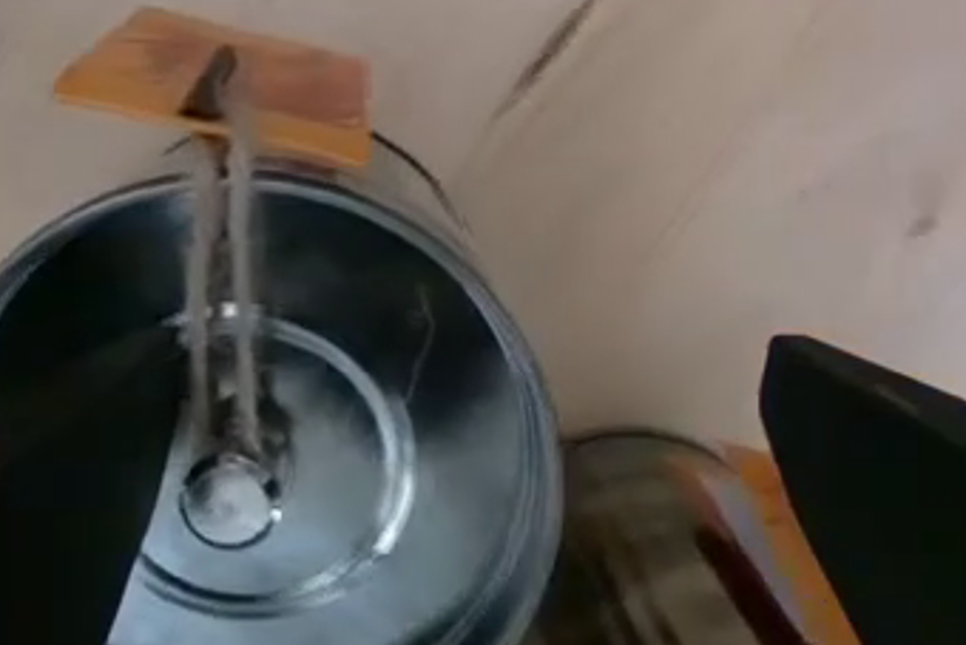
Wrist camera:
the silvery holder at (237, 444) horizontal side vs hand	left
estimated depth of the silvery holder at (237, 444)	0.105 meters
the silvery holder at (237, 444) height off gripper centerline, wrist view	0.005 meters down
